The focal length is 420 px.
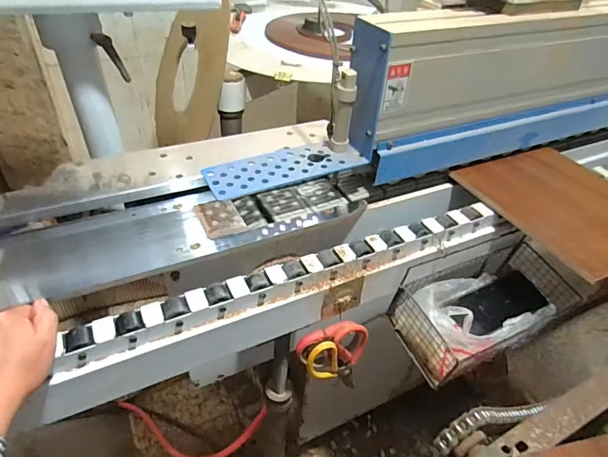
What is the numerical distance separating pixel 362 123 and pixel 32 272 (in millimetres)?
685

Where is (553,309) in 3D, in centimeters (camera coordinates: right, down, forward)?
(39.3, 12.7, 66.8)

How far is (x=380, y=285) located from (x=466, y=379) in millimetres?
1007

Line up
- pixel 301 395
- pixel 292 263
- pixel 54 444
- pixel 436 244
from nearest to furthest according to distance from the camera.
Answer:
1. pixel 292 263
2. pixel 436 244
3. pixel 301 395
4. pixel 54 444

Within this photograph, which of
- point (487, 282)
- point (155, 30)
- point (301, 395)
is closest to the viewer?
point (487, 282)

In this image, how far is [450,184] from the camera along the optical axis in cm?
73.2

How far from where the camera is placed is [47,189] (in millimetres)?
589

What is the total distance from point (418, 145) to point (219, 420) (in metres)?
1.085

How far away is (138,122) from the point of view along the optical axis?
84.99 inches

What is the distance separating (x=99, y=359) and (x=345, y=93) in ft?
1.449

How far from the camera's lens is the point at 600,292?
1.608 metres

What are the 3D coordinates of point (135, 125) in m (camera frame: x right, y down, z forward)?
(-0.858, -0.526, 2.158)

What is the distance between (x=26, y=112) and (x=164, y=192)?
148.1 centimetres

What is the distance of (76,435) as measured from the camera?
1216 millimetres

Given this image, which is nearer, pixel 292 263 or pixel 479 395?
pixel 292 263

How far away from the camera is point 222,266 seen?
0.591 meters

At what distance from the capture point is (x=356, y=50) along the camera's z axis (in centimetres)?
57.5

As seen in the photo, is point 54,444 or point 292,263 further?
point 54,444

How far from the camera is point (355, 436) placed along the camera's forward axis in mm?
1294

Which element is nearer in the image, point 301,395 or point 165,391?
point 301,395

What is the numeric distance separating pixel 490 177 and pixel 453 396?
0.958 meters

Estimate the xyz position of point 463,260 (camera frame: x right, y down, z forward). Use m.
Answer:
(0.251, 0.050, 0.665)

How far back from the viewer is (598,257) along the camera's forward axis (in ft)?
1.843
